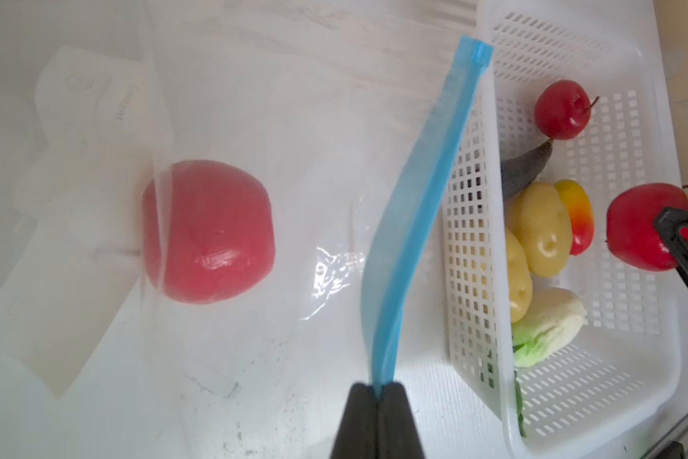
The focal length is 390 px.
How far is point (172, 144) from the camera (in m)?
0.271
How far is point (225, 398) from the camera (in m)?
0.272
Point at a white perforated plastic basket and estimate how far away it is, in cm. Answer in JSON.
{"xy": [606, 381], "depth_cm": 38.0}
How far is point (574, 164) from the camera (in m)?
0.474
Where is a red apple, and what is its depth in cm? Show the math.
Position in the image: (637, 245)
Edges: (634, 265), (657, 183)
Size in the image = sqrt((657 - 634)**2 + (265 - 183)**2) = 85 px
Actual size ~ 6.0 cm
Depth = focal length * actual size / size in the image = 390 * 6.0 / 85 = 27.5 cm
